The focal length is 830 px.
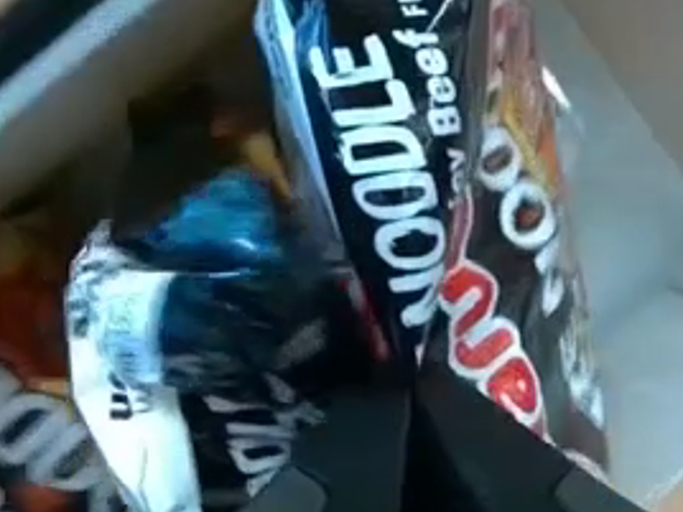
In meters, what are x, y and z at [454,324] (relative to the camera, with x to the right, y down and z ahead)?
(0.015, 0.009, 0.108)

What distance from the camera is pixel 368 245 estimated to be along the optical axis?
99 mm

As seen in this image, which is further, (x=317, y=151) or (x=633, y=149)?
(x=633, y=149)

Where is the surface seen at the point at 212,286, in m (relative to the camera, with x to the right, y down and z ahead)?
(-0.017, 0.004, 0.108)

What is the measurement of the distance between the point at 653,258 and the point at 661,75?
0.05 metres

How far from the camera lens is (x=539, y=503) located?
0.07 meters

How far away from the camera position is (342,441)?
3.11 inches

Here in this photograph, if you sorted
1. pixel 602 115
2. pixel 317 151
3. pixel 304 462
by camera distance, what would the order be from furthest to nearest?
pixel 602 115
pixel 317 151
pixel 304 462

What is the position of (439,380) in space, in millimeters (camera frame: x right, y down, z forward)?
(11, 15, 97)

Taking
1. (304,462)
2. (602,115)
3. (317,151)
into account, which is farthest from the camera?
(602,115)

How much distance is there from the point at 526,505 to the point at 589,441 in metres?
0.07

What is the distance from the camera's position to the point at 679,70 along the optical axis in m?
0.19

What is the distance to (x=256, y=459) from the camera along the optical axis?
0.350 feet

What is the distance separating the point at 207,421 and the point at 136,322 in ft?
0.05

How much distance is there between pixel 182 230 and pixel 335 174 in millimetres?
28

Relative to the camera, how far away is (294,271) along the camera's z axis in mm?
107

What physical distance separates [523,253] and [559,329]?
1.4cm

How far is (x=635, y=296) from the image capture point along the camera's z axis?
0.22m

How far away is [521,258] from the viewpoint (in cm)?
11.7

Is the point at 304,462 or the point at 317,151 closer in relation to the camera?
the point at 304,462

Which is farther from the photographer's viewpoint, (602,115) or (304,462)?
(602,115)

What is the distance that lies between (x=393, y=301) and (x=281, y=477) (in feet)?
0.11

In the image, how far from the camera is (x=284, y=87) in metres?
0.10
